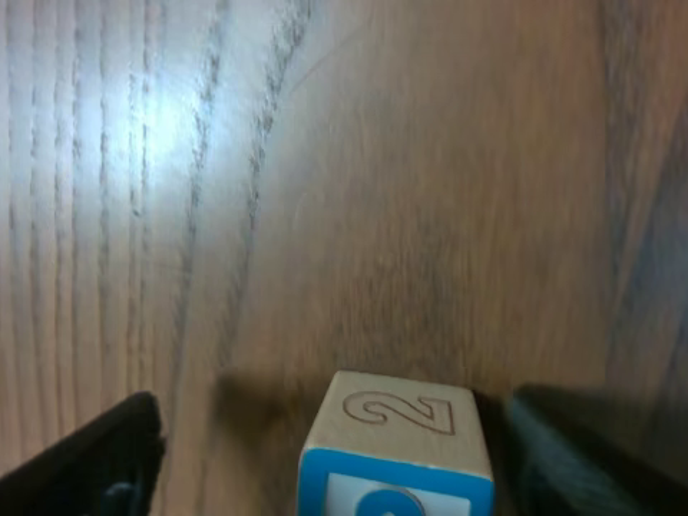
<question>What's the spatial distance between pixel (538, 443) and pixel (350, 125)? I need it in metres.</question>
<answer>0.067 m</answer>
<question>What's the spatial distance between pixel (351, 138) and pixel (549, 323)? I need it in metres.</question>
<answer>0.053 m</answer>
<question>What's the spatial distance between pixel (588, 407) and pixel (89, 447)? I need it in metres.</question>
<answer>0.091 m</answer>
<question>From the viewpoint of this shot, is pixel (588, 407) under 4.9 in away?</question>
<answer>Yes</answer>
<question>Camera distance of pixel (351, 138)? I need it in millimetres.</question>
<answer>93 mm</answer>
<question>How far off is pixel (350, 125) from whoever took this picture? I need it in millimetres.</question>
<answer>92 mm</answer>
